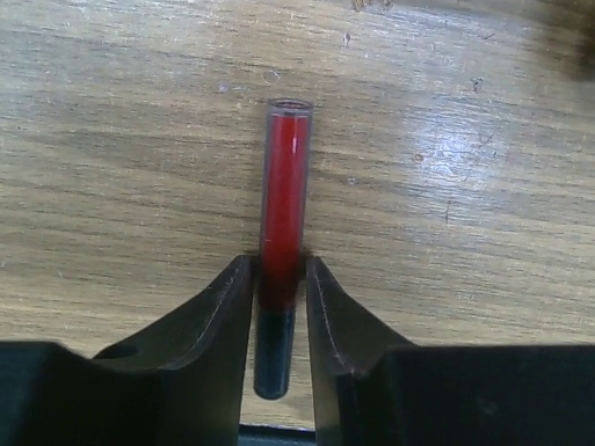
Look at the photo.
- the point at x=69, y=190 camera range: 13.8 cm.
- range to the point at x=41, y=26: 11.7 cm.
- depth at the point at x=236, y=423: 12.0 cm.
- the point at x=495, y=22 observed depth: 12.1 cm.
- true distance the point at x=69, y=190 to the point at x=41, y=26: 4.7 cm.
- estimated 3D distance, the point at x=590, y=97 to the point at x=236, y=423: 13.6 cm.
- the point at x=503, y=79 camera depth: 12.8 cm.
